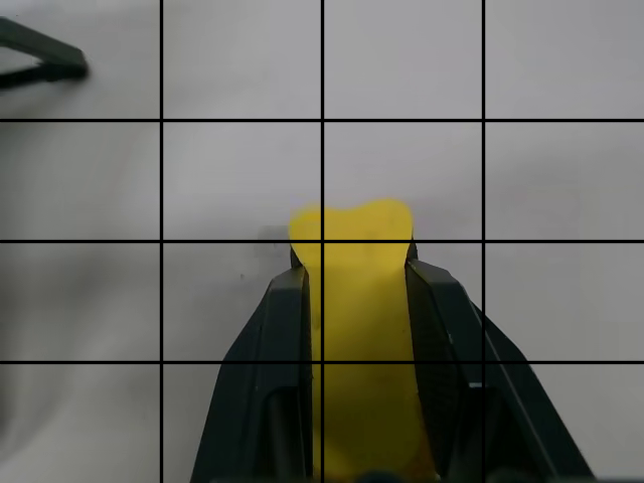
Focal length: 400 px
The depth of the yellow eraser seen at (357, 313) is 91 mm.
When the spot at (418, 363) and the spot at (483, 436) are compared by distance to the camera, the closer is the spot at (483, 436).
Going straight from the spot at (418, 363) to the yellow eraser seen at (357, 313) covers 17 mm.
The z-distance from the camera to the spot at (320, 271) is 96 mm.
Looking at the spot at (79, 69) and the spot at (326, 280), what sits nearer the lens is the spot at (326, 280).
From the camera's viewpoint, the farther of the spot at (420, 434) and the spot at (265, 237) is the spot at (265, 237).
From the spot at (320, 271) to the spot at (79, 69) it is 158 mm.
